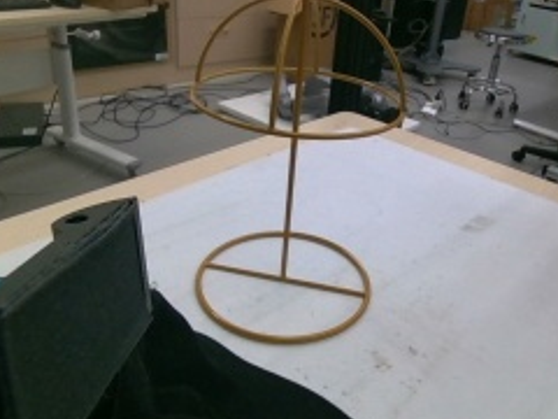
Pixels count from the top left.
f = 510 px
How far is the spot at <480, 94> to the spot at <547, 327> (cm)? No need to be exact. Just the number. 315
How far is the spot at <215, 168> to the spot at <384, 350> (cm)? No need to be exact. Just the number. 37
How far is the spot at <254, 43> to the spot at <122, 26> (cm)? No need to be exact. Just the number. 88
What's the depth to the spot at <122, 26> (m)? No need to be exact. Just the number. 2.72
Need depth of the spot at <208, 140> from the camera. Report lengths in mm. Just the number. 2336
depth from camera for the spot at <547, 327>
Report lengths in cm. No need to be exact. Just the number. 43
